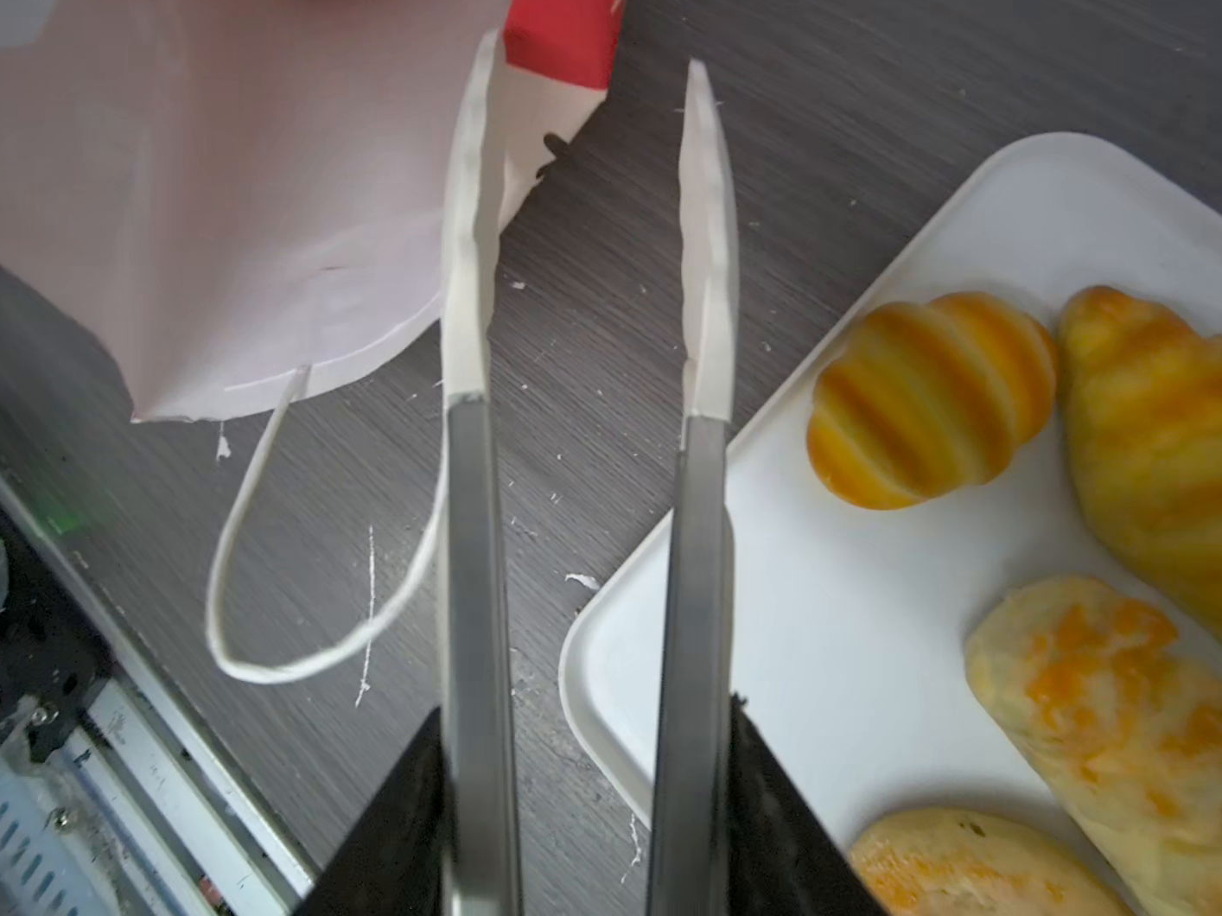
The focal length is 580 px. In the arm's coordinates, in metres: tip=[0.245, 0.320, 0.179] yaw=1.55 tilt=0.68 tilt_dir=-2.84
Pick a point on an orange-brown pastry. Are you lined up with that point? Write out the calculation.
Orange-brown pastry: pixel (933, 395)
Spot straight below the gripper: (582, 734)
Offset right in the image ≈ 0.094 m
Offset up in the image ≈ 0.070 m
Image right, in the arm's axes = (cos(yaw), sin(yaw)) = (cos(1.55), sin(1.55)) = (0.021, 1.000)
Image up, in the arm's axes = (-sin(yaw), cos(yaw)) = (-1.000, 0.021)
Move = offset right × image right + offset up × image up = 0.094 × (0.021, 1.000) + 0.070 × (-1.000, 0.021) = (-0.068, 0.095) m
New position = tip + move = (0.245, 0.320) + (-0.068, 0.095) = (0.177, 0.415) m
Distance to move = √((-0.068)² + 0.095²) = 0.117 m
Lined up (within 0.02 m)? 0.117 ≥ 0.02, so no
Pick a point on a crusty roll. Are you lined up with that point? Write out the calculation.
Crusty roll: pixel (1129, 727)
Spot straight below the gripper: (582, 734)
Offset right in the image ≈ 0.140 m
Offset up in the image ≈ -0.027 m
Image right, in the arm's axes = (cos(yaw), sin(yaw)) = (cos(1.55), sin(1.55)) = (0.021, 1.000)
Image up, in the arm's axes = (-sin(yaw), cos(yaw)) = (-1.000, 0.021)
Move = offset right × image right + offset up × image up = 0.140 × (0.021, 1.000) + (-0.027) × (-1.000, 0.021) = (0.030, 0.139) m
New position = tip + move = (0.245, 0.320) + (0.030, 0.139) = (0.275, 0.459) m
Distance to move = √(0.030² + 0.139²) = 0.142 m
Lined up (within 0.02 m)? 0.142 ≥ 0.02, so no
